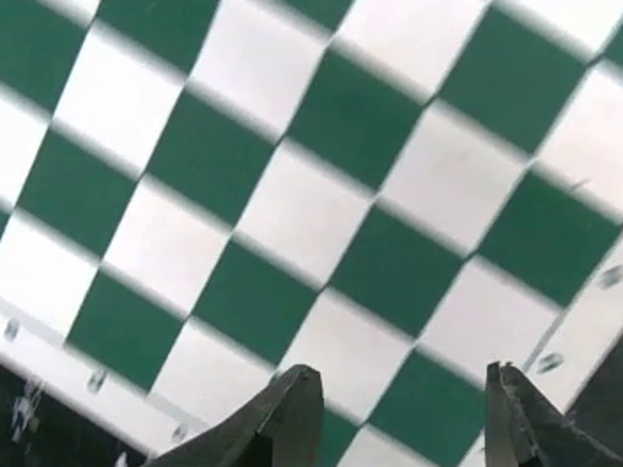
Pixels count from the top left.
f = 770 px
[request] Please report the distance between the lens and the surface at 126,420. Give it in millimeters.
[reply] Around 302 mm.
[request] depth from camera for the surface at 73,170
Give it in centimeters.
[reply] It's 28.7 cm away.
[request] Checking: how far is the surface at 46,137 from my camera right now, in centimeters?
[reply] I'd estimate 28.7 cm.
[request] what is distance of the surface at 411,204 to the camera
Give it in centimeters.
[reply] Around 25.3 cm.
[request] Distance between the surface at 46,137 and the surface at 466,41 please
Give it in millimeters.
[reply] Approximately 149 mm.
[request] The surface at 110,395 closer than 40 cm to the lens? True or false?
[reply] True
